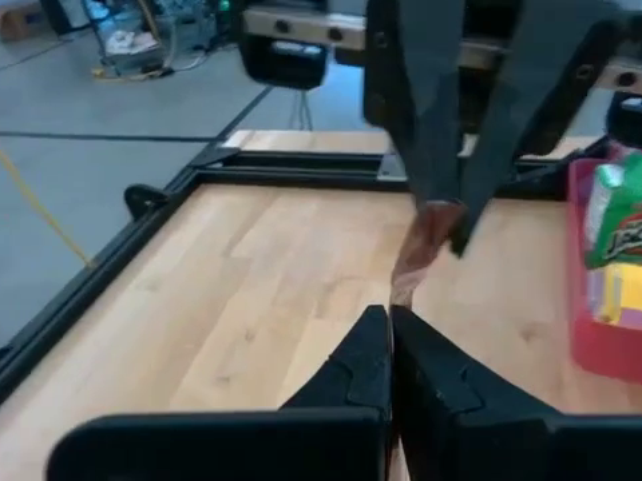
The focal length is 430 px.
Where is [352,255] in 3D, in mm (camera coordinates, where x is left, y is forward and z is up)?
(-37, 504, -18)

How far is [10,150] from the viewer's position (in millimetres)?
3089

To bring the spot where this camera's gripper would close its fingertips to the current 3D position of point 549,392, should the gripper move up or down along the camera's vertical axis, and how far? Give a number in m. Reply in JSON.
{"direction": "down", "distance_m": 0.103}

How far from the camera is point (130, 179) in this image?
8.311 feet

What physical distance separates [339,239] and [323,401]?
0.47 metres

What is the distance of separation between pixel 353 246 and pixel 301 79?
1.105 ft

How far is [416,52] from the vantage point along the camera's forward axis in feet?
0.44

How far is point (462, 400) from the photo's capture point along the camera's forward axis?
6.0 cm

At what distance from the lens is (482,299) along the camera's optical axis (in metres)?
0.42

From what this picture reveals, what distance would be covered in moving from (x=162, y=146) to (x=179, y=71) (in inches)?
63.34

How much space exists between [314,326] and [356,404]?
37.3 cm

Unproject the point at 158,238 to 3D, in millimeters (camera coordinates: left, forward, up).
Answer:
(214, 582, 3)

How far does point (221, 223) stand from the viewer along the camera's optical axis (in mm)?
588

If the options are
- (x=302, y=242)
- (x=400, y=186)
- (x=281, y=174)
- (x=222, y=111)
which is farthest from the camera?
(x=222, y=111)

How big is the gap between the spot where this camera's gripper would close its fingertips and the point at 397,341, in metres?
0.02

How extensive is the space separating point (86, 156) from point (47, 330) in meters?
2.77

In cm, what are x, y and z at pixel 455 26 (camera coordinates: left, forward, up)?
(-4.2, 13.1, 6.6)

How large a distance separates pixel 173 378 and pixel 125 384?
1.78 inches

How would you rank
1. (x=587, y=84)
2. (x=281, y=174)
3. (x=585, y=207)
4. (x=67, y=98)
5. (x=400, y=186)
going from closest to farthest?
(x=587, y=84) → (x=585, y=207) → (x=400, y=186) → (x=281, y=174) → (x=67, y=98)

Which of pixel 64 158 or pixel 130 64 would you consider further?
pixel 130 64

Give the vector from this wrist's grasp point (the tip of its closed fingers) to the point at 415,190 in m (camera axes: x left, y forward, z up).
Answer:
(-0.013, 0.023, 0.035)

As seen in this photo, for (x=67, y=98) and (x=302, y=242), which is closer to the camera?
(x=302, y=242)

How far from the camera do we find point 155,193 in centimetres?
61.2

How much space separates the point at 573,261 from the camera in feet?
1.38

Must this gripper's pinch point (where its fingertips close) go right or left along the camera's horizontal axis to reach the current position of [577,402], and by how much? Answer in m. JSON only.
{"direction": "right", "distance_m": 0.187}

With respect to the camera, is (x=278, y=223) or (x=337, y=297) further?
(x=278, y=223)

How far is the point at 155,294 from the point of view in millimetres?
496
